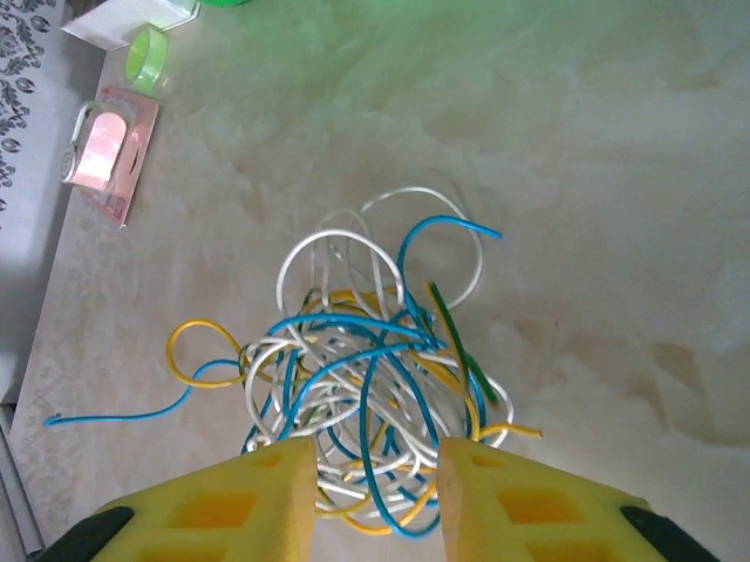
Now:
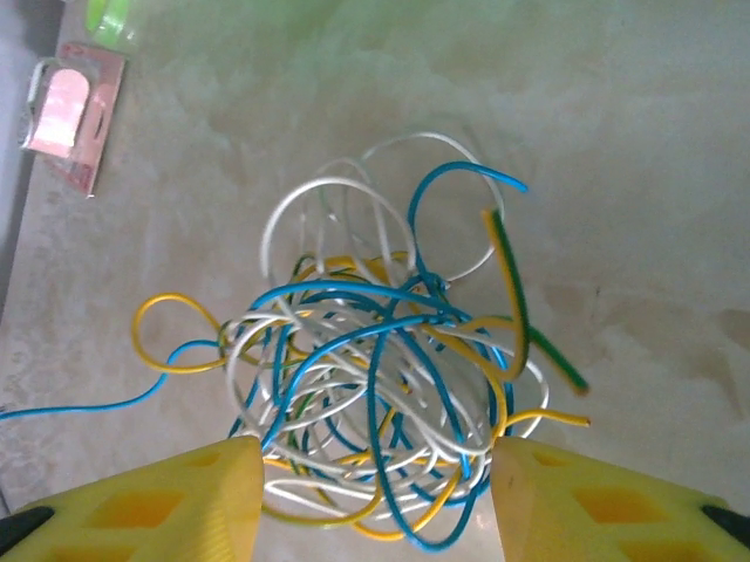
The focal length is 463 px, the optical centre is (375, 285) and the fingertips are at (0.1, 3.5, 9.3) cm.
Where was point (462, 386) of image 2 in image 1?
[444, 404]
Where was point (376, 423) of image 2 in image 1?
[367, 432]
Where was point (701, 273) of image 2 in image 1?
[638, 311]
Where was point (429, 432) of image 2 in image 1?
[413, 442]
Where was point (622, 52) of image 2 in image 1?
[577, 125]
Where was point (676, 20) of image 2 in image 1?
[618, 102]
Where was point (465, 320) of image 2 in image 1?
[442, 347]
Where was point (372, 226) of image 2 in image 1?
[369, 266]
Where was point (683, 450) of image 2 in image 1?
[621, 457]
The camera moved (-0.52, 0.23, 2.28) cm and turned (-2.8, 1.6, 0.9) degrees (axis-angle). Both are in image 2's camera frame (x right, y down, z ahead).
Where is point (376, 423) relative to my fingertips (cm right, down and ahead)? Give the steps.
In image 1: (367, 432)
Lens distortion: small
Without the rotation = (367, 432) rotated by (2.8, -1.6, -0.9) degrees = (356, 408)
Shift in x = 356 - 376 = -20 px
Pixels from centre = 356 - 375 = -19 px
Depth = (focal length * move right - pixels from centre * move ahead) / shift = (463 * (-0.52) - (-19) * 2.28) / (-20) = (-240.76 - (-43.32)) / (-20) = -197.44 / (-20) = 9.9 cm
Right of the camera = (x - centre x) * depth / focal length = (376 - 375) * 9.9 / 463 = 0.0 cm
Down from the camera = (y - centre y) * depth / focal length = (423 - 285) * 9.9 / 463 = 3.0 cm
Offset = (right, down, depth) - fingertips = (0.0, 3.0, 9.9) - (0.1, 3.5, 9.3) = (-0.1, -0.5, 0.6) cm
Between the fingers? maybe
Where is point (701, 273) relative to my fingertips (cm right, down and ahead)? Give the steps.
In image 1: (638, 311)
Lens distortion: small
Without the rotation = (638, 311) rotated by (2.8, -1.6, -0.9) degrees = (621, 284)
Shift in x = 621 - 701 = -80 px
Pixels from centre = 621 - 375 = 246 px
Depth = (focal length * move right - pixels from centre * move ahead) / shift = (463 * (-0.52) - 246 * 2.28) / (-80) = (-240.76 - 560.88) / (-80) = -801.64 / (-80) = 10.0 cm
Right of the camera = (x - centre x) * depth / focal length = (701 - 375) * 10.0 / 463 = 7.0 cm
Down from the camera = (y - centre y) * depth / focal length = (273 - 285) * 10.0 / 463 = -0.3 cm
Offset = (right, down, depth) - fingertips = (7.0, -0.3, 10.0) - (0.1, 3.5, 9.3) = (6.9, -3.8, 0.7) cm
Between the fingers? no
